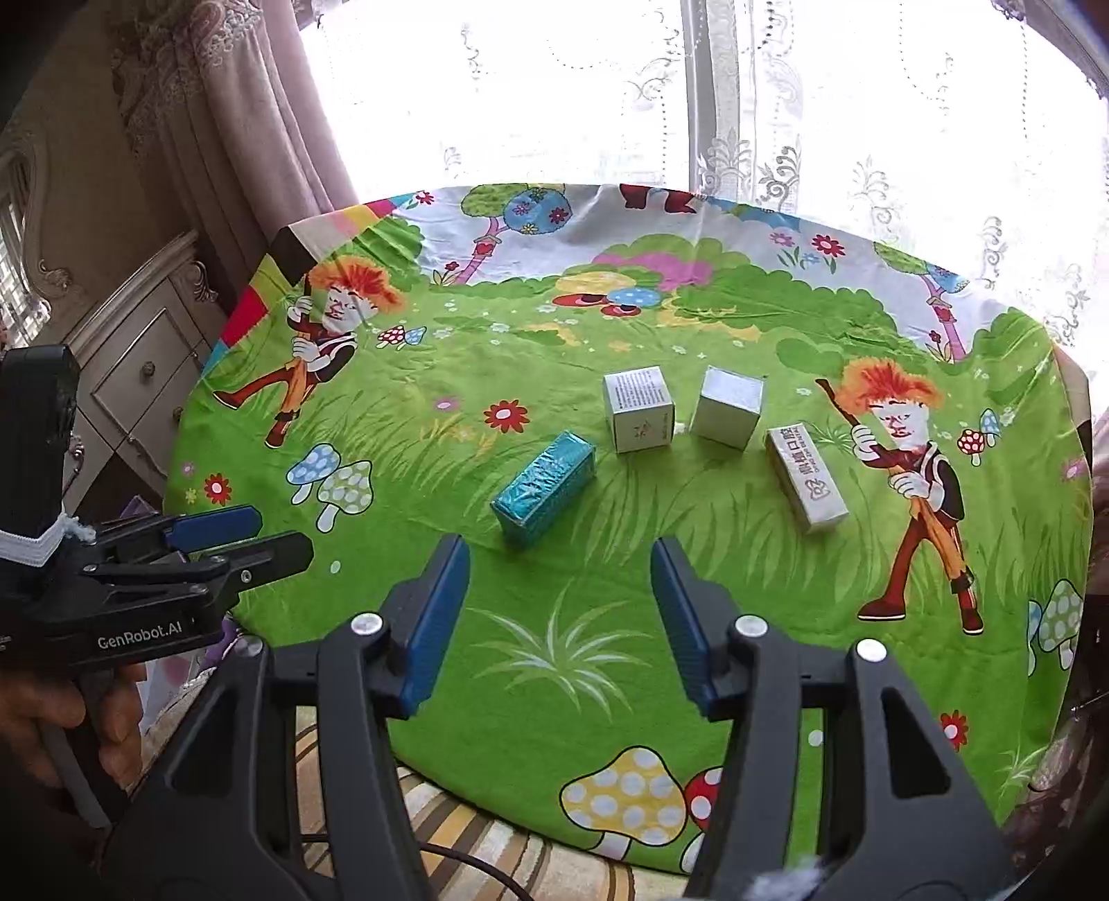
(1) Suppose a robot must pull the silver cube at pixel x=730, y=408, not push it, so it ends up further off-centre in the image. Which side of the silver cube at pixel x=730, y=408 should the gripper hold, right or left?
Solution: Right.
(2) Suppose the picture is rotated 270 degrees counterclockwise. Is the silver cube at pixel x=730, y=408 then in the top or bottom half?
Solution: Bottom.
